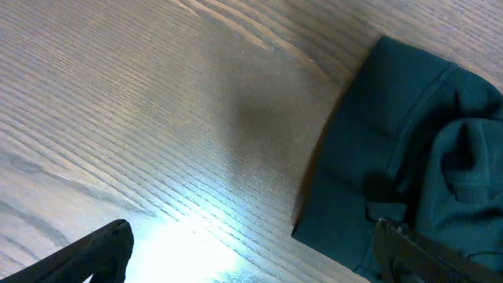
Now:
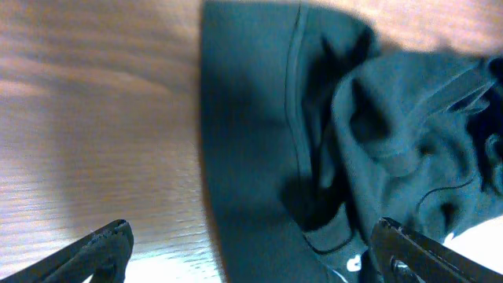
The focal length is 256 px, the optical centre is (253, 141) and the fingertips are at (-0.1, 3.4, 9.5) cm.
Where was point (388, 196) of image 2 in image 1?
[448, 224]
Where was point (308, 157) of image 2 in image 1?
[397, 166]
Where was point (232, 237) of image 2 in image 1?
[320, 182]
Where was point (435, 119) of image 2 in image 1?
out of view
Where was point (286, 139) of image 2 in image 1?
[388, 147]
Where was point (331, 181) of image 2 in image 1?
[405, 190]
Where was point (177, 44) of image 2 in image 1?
[349, 55]
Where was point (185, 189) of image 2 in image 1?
[305, 140]
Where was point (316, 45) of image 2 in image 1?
[448, 96]
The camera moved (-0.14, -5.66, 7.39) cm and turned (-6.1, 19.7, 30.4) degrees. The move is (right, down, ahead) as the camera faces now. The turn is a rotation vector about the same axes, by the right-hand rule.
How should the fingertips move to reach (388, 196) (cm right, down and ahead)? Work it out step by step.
Same point in image 1: (448, 224)
Lens distortion: small
With the camera's turn undone = (448, 224) rotated by (6.1, -19.7, -30.4) degrees = (341, 115)
Disparity in y = 115 − 196 = -81 px
Pixels from centre = 115 − 141 = -26 px
Depth = (focal length × move down − pixels from centre × move ahead) ÷ disparity = (256 × (-5.66) − (-26) × 7.39) ÷ (-81) = (-1448.96 − (-192.14)) ÷ (-81) = -1256.82 ÷ (-81) = 15.5 cm
Right of the camera = (x − centre x) × depth ÷ focal length = (388 − 253) × 15.5 ÷ 256 = 8.2 cm
Down from the camera = (y − centre y) × depth ÷ focal length = (196 − 141) × 15.5 ÷ 256 = 3.3 cm
From the fingertips = (right, down, depth) − fingertips = (8.2, 3.3, 15.5) − (-0.1, 3.4, 9.5) = (8.3, -0.1, 6.0) cm
Would closing now pinch that exact spot? no
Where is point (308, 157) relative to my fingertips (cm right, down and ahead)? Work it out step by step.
Same point in image 1: (397, 166)
Lens distortion: small
With the camera's turn undone = (397, 166) rotated by (6.1, -19.7, -30.4) degrees = (288, 92)
Disparity in y = 92 − 157 = -65 px
Pixels from centre = 92 − 141 = -49 px
Depth = (focal length × move down − pixels from centre × move ahead) ÷ disparity = (256 × (-5.66) − (-49) × 7.39) ÷ (-65) = (-1448.96 − (-362.11)) ÷ (-65) = -1086.85 ÷ (-65) = 16.7 cm
Right of the camera = (x − centre x) × depth ÷ focal length = (308 − 253) × 16.7 ÷ 256 = 3.6 cm
Down from the camera = (y − centre y) × depth ÷ focal length = (157 − 141) × 16.7 ÷ 256 = 1.0 cm
From the fingertips = (right, down, depth) − fingertips = (3.6, 1.0, 16.7) − (-0.1, 3.4, 9.5) = (3.7, -2.4, 7.2) cm
Would closing now pinch that exact spot? no
